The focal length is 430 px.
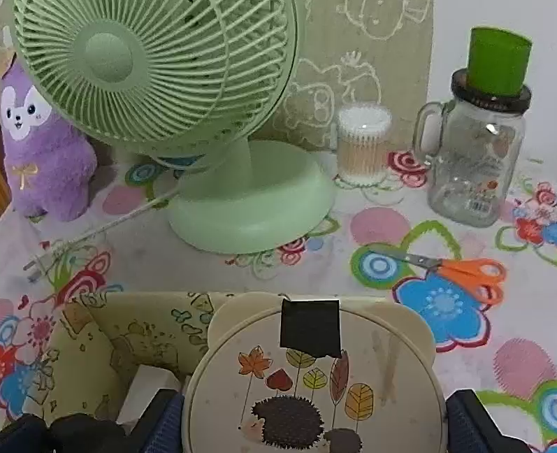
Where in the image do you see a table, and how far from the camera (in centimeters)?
(544, 338), 28.9 centimeters

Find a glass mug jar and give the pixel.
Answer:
(481, 156)

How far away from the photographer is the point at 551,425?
235mm

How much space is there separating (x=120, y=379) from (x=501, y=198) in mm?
353

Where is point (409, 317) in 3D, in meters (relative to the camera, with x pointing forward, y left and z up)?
(0.123, -0.039, -0.027)

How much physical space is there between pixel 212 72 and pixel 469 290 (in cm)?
26.2

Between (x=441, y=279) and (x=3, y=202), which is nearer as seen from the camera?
(x=441, y=279)

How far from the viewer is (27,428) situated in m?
0.13

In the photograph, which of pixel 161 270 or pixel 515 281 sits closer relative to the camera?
pixel 515 281

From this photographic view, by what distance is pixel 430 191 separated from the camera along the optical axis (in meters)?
0.41

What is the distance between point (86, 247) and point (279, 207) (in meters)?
0.21

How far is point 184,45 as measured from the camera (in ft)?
0.74

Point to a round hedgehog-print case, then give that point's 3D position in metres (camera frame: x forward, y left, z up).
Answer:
(316, 422), at (0.104, -0.010, -0.051)

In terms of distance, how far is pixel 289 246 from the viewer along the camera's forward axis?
39.5cm

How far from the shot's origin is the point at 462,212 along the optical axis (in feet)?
1.25

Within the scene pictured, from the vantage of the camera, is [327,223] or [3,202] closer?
[327,223]

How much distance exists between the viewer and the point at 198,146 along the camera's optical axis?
316 millimetres

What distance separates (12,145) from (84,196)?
109 millimetres

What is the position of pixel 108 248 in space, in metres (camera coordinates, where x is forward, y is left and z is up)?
(0.421, 0.176, -0.019)

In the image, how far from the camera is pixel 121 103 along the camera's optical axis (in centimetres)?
26.1
